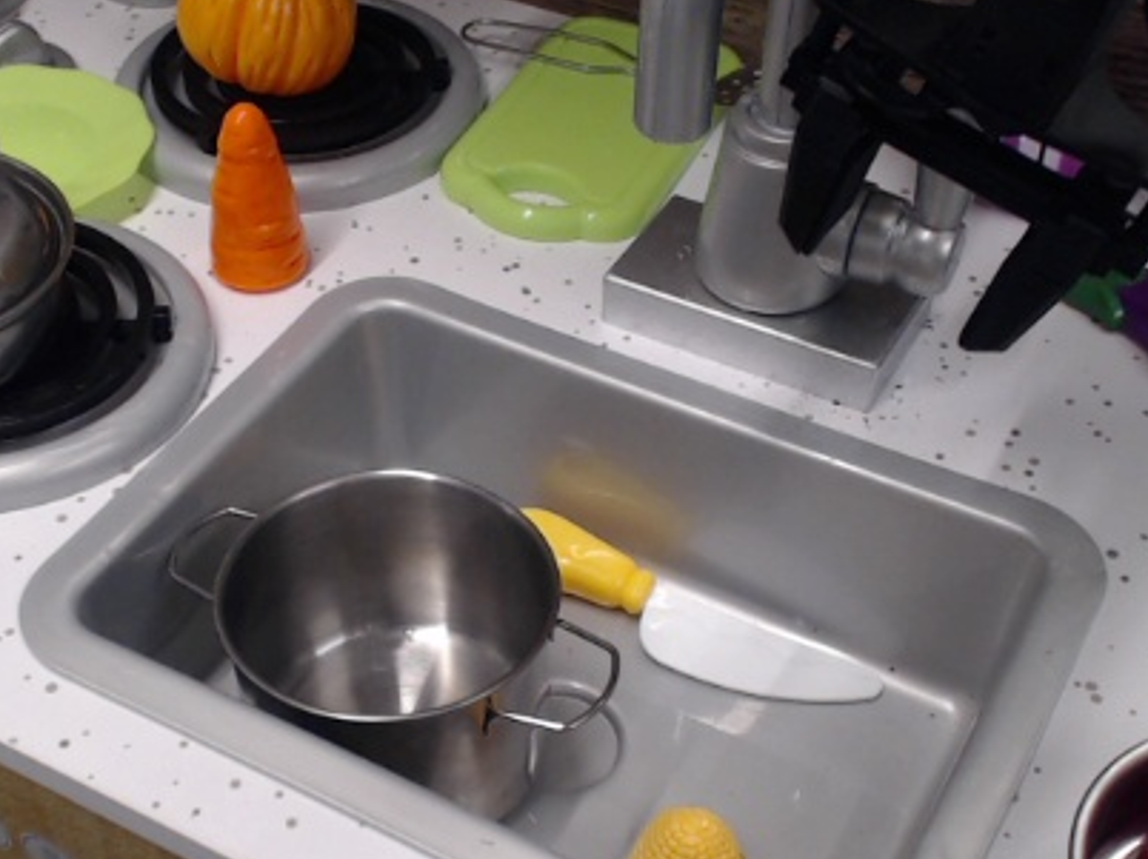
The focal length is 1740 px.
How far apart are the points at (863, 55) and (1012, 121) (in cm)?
4.3
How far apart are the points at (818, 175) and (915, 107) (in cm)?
2.9
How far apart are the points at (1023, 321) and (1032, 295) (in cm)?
0.9
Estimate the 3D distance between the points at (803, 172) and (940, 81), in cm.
4.6
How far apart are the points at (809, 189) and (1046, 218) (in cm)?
6.2
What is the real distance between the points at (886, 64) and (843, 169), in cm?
2.8
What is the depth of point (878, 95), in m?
0.430
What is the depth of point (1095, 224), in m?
0.412
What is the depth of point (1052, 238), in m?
0.416
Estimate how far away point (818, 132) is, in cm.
43.4
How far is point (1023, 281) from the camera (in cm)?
42.8
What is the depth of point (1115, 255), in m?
0.421
